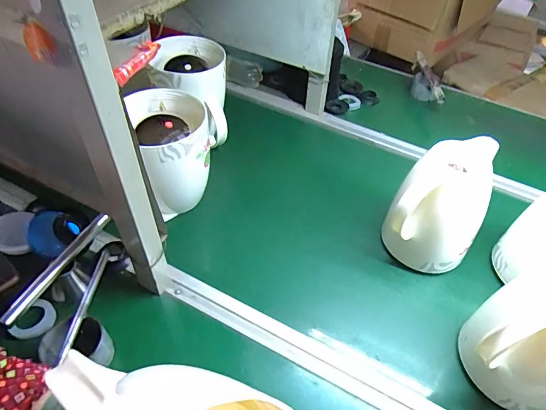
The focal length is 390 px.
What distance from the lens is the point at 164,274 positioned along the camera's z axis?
65.4cm

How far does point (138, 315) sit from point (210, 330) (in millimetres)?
114

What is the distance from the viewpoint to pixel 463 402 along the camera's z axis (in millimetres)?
552

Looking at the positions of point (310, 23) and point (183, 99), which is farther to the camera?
point (310, 23)

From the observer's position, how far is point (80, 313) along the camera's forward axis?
544 mm

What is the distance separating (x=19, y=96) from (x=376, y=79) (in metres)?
0.88

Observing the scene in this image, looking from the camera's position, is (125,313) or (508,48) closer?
(125,313)

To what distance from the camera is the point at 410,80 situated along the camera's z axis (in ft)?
3.60

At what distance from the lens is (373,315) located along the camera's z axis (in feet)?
2.08

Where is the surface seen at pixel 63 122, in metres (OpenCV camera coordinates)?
(-0.252, -0.100, 0.496)

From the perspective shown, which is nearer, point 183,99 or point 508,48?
point 183,99

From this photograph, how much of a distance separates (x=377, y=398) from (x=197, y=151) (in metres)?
0.45

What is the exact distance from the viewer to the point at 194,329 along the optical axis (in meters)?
0.61

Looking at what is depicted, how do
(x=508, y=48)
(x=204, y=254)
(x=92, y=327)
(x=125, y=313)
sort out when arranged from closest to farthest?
(x=92, y=327) < (x=125, y=313) < (x=204, y=254) < (x=508, y=48)

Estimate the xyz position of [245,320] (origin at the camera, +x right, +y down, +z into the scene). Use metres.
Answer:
(-0.041, 0.178, 0.611)

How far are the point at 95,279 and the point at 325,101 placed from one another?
651 mm

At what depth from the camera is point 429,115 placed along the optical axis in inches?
41.36

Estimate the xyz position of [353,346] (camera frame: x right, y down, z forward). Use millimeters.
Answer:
(126, 219, 602)

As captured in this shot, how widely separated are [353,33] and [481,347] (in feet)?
3.95

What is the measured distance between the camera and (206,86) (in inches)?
29.78

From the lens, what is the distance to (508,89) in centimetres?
136.2

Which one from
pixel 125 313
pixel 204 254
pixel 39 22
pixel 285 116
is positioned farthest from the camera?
pixel 285 116

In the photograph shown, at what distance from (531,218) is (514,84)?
97.7 cm
